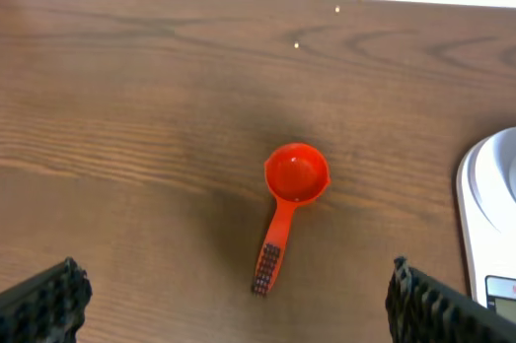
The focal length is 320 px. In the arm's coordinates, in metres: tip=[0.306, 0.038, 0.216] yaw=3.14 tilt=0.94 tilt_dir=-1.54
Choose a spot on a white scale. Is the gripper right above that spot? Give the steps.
White scale: at (506, 169)
Going straight down, the gripper lands at: (248, 320)
Offset right in the image ≈ 0.254 m
Offset up in the image ≈ 0.133 m
Image right, in the arm's axes = (cos(yaw), sin(yaw)) = (cos(3.14), sin(3.14)) = (-1.000, 0.002)
Image up, in the arm's axes = (-sin(yaw), cos(yaw)) = (-0.002, -1.000)
Move = offset right × image right + offset up × image up = 0.254 × (-1.000, 0.002) + 0.133 × (-0.002, -1.000) = (-0.254, -0.132) m
Goal = tip + move = (0.306, 0.038) + (-0.254, -0.132) = (0.052, -0.094) m
Distance to move = √((-0.254)² + (-0.132)²) = 0.286 m
Lined up (within 0.02 m)? 0.286 ≥ 0.02, so no
